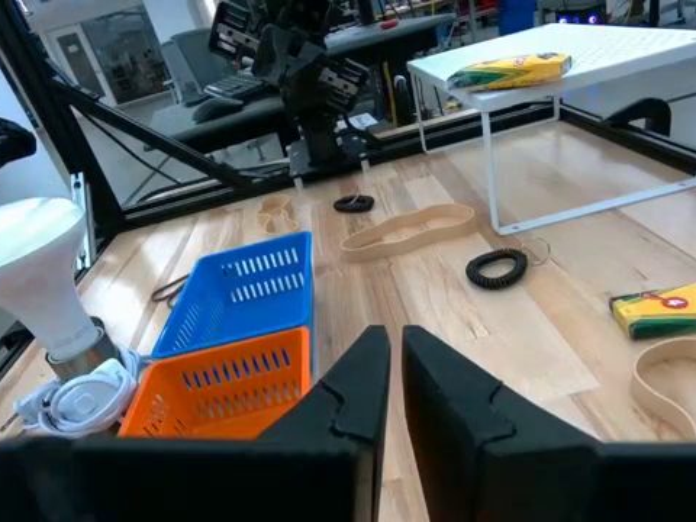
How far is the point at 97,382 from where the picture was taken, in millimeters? Roughly 286 millimeters from the viewpoint.
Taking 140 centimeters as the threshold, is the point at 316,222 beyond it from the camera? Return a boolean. false
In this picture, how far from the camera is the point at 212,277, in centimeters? I'd say 45.1 centimeters.
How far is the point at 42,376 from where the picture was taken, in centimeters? Roughly 44.6 centimeters.
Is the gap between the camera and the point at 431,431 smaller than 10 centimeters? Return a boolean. true
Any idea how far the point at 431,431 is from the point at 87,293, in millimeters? roughly 610 millimeters
